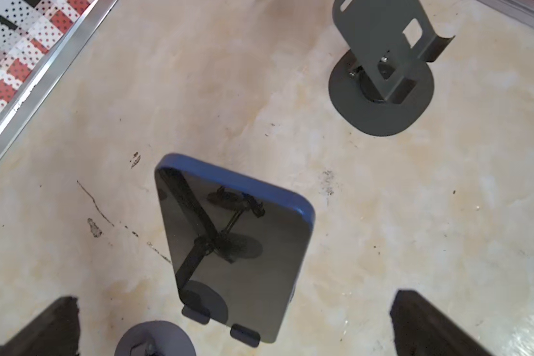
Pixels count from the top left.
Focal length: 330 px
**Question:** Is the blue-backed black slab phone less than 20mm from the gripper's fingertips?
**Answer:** no

